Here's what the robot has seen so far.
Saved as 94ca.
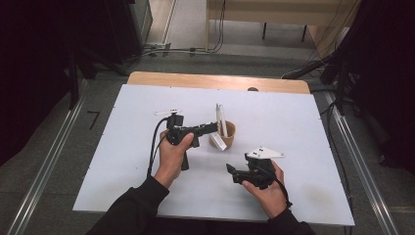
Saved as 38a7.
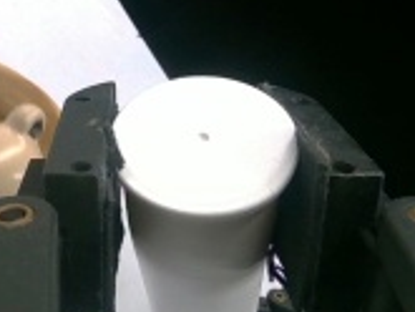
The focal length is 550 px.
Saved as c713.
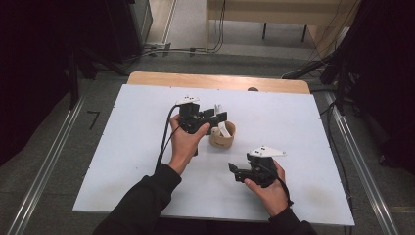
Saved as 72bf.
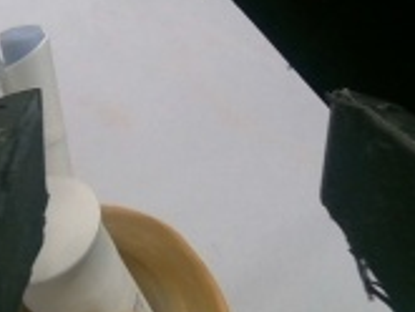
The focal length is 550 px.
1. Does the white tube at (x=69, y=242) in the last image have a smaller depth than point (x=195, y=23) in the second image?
Yes
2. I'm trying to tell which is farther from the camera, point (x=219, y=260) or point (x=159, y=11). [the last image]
Point (x=159, y=11)
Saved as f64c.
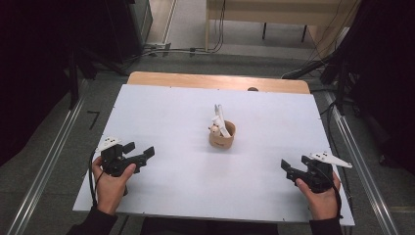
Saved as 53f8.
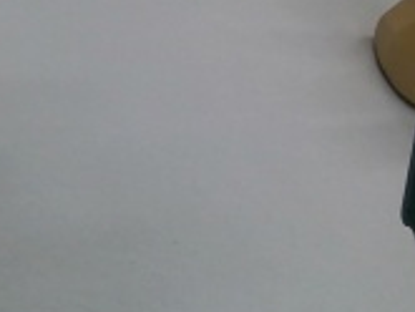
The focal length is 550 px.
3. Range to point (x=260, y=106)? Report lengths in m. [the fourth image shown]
0.436 metres
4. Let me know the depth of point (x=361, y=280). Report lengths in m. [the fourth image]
0.367 metres
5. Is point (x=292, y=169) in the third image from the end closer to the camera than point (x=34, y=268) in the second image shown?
No
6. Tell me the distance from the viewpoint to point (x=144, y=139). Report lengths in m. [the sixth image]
0.200 metres
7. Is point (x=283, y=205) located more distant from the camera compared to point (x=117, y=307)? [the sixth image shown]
Yes
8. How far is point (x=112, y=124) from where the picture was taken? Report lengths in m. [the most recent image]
0.197 metres
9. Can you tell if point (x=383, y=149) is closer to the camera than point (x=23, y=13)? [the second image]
No
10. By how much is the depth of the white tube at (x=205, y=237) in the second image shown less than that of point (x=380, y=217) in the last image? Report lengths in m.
0.142 metres
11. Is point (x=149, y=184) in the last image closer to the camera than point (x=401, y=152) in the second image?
Yes
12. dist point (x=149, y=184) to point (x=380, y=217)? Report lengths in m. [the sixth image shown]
0.102 metres
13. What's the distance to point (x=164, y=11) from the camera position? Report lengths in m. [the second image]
1.160 metres
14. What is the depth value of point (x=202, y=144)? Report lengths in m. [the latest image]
0.213 metres
